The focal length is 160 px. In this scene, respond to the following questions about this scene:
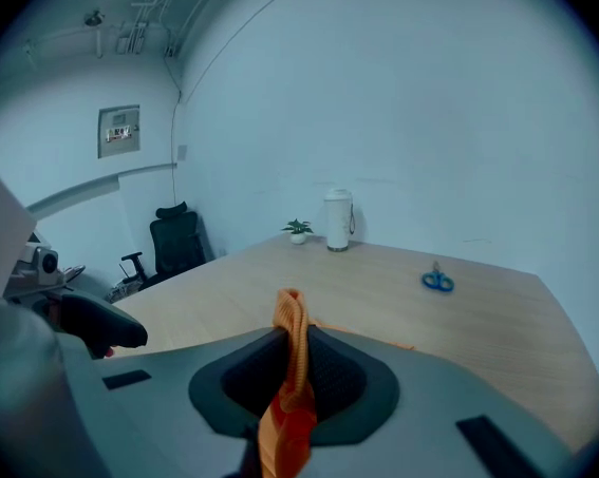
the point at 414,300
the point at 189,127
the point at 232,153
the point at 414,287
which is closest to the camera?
the point at 414,300

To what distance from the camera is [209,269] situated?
458mm

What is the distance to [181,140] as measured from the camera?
140.9 centimetres

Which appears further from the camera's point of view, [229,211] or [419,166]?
[229,211]

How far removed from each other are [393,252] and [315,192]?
361 mm

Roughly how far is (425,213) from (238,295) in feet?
1.79

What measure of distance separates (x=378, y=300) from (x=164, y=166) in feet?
7.05

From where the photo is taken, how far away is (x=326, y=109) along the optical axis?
1.583 ft

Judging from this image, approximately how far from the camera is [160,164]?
1.31 meters

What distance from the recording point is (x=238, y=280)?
38.7 cm

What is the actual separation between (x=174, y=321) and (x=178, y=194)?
6.015 feet

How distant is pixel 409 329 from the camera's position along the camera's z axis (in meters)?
0.19

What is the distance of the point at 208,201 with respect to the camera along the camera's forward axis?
128.2cm

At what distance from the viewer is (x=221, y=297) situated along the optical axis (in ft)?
1.04

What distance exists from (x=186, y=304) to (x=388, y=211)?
607mm

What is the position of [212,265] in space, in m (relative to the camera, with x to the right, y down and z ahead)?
(-0.288, 0.085, 0.487)

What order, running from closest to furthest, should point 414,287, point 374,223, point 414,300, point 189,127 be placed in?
point 414,300, point 414,287, point 374,223, point 189,127

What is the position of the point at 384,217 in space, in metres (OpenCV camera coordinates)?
(0.273, -0.071, 0.484)

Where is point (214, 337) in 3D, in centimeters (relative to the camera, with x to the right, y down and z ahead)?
(-13.6, 15.7, 21.2)

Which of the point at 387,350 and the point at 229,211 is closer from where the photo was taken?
the point at 387,350

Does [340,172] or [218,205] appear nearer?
[340,172]

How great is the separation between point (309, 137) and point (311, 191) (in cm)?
21.1

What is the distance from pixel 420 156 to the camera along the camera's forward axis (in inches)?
14.27
